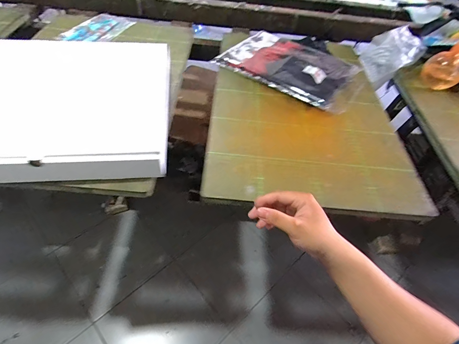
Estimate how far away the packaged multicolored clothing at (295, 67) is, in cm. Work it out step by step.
Edges: (237, 43), (356, 94)
Actual size ≈ 34.0 cm
Size in the image = √((356 - 237)² + (94 - 43)²) = 129 px
Focal length ≈ 270 px
Distance from the camera = focal length × actual size / size in the image = 270 × 34.0 / 129 = 71.2 cm
